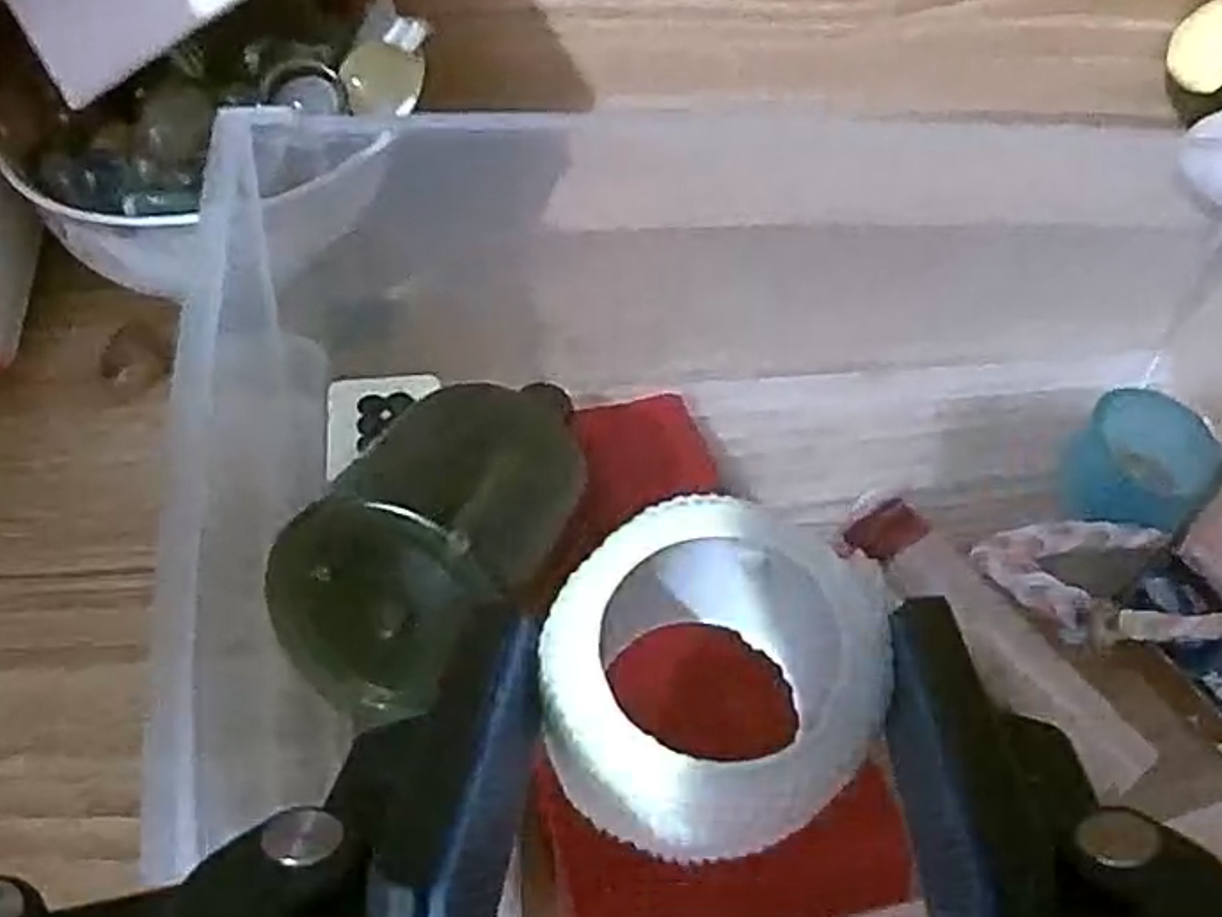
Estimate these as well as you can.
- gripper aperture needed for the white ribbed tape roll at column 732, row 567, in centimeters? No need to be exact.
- 4 cm
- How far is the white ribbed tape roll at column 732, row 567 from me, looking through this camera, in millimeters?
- 129 mm
